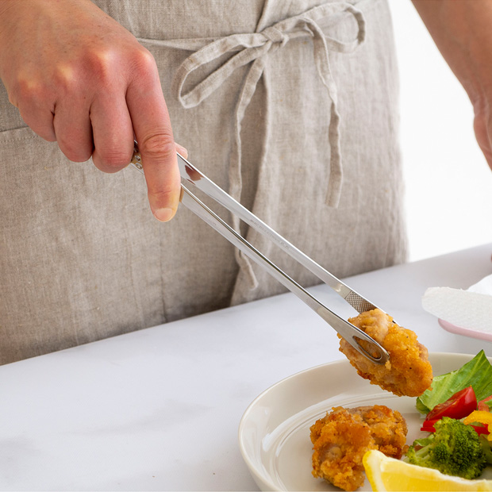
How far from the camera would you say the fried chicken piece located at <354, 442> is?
About 60.4 cm
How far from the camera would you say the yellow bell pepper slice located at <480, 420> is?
About 60.8 cm
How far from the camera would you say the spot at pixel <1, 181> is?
About 81.4 cm
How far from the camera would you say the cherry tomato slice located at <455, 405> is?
About 64.3 cm
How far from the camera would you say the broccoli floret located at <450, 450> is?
About 58.3 cm
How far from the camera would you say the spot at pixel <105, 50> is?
About 65.4 cm
